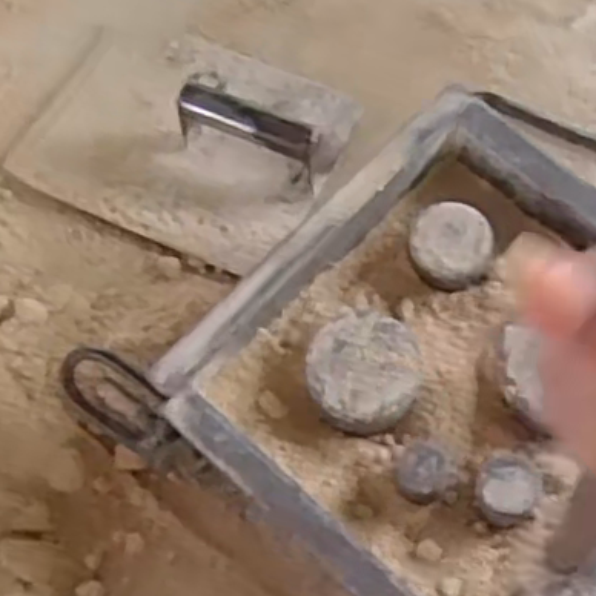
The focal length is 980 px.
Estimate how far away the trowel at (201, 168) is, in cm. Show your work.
Opposite edges: (60, 89), (318, 200)
Actual size ≈ 19.2 cm
Size in pixels = √((318 − 60)² + (200 − 89)²) = 281 px
Distance from the camera = focal length × actual size ÷ size in pixels = 980 × 19.2 ÷ 281 = 67.0 cm
